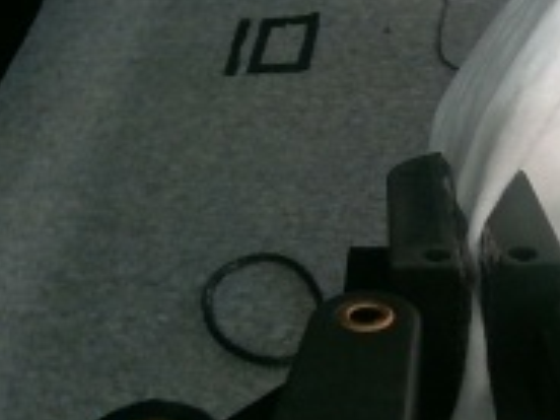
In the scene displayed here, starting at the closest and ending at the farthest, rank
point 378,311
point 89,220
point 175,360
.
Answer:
point 378,311, point 175,360, point 89,220

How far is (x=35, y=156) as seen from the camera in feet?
3.65

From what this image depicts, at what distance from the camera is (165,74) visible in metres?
1.11

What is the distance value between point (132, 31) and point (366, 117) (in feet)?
1.59

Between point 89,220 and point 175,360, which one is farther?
point 89,220

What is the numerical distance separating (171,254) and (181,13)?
46.2cm

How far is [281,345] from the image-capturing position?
0.82 metres

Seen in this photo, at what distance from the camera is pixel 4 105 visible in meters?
1.20

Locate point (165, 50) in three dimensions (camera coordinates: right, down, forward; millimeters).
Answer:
(-185, -267, 1138)

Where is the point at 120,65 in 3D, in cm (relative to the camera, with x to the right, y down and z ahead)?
(-26.1, -24.3, 115.4)

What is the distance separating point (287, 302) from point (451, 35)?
46.2cm

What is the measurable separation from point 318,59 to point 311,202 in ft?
0.83

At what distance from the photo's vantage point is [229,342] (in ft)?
2.75

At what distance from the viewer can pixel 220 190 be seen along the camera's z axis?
96.0 cm

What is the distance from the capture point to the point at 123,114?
1097 millimetres

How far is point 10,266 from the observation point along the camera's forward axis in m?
1.02

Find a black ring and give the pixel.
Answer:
[260,308]

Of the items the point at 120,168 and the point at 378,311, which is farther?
the point at 120,168
